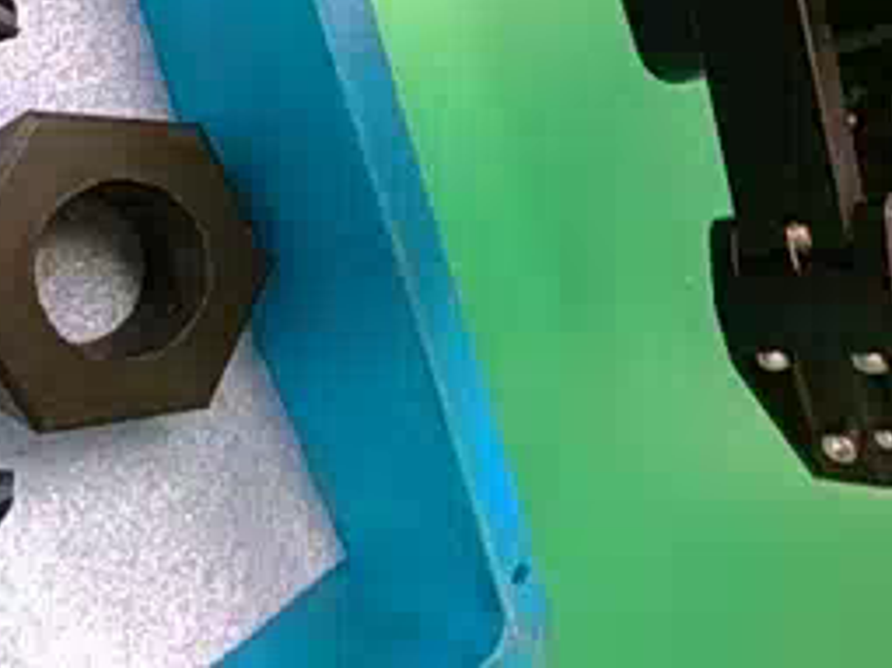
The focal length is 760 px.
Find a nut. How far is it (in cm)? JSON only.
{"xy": [120, 152], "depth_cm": 22.7}
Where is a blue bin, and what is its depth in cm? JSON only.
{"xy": [404, 264], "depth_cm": 21.7}
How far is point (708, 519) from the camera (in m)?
0.509
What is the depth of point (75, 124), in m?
0.218
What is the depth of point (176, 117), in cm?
27.4
